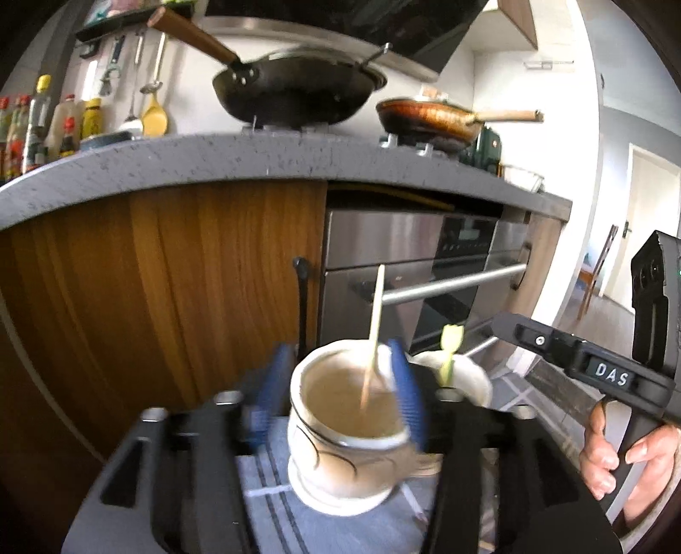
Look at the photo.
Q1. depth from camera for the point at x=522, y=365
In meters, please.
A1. The camera is 0.97 meters from the point at x=522, y=365.

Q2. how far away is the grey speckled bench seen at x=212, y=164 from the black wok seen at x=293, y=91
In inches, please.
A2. It's about 11 inches.

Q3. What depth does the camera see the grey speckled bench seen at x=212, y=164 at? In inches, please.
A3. The camera is 7 inches from the grey speckled bench seen at x=212, y=164.

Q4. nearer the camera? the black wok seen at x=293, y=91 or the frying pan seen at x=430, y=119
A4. Going with the black wok.

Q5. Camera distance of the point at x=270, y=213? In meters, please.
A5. That's 0.26 meters.

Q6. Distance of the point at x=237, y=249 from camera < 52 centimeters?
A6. yes

